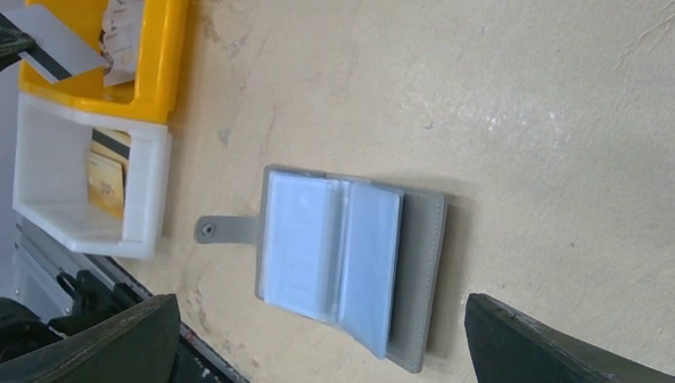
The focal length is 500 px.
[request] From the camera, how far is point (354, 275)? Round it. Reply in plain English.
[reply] 0.31 m or so.
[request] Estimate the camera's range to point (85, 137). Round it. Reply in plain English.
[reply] That's 0.54 m.
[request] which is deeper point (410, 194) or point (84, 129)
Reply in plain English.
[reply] The farther one is point (84, 129).
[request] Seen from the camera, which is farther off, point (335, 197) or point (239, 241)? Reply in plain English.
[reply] Point (239, 241) is the more distant one.
